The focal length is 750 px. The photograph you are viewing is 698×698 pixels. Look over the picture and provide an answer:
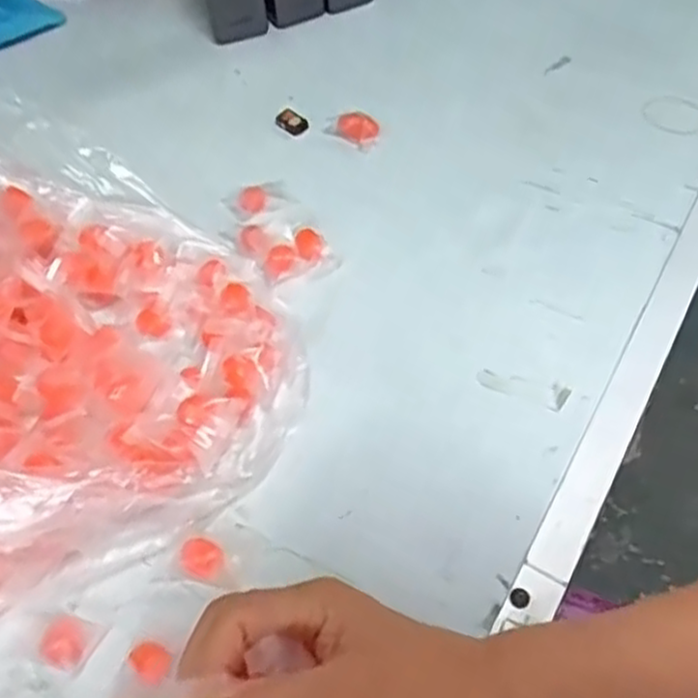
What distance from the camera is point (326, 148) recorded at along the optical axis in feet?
2.052

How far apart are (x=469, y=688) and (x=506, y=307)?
281 millimetres

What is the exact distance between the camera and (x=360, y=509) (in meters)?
0.421

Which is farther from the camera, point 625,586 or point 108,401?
point 625,586

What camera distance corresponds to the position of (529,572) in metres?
0.395

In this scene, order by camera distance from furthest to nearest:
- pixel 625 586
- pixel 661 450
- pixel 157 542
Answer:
pixel 661 450
pixel 625 586
pixel 157 542

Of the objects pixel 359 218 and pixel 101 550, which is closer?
pixel 101 550

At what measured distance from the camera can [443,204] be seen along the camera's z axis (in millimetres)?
582

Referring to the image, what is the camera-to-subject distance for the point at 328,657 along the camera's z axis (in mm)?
282

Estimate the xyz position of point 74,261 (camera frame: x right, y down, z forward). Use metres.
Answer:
(-0.181, -0.058, 0.495)

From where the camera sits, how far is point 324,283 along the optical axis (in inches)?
20.87

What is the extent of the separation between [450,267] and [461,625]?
9.92 inches

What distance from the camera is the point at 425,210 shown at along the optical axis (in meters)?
0.577

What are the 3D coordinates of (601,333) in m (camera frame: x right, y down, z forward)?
(0.166, -0.010, 0.491)

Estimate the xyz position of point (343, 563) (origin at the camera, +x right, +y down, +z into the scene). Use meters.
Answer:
(-0.003, 0.116, 0.405)

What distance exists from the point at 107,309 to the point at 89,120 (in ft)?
0.813

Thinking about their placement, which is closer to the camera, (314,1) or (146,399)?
(146,399)

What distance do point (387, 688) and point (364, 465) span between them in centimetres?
17.5

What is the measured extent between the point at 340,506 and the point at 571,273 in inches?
9.25

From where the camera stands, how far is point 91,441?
17.24 inches

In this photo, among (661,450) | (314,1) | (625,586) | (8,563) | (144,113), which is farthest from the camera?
(661,450)

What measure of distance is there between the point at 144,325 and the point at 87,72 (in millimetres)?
349

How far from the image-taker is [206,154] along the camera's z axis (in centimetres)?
63.2
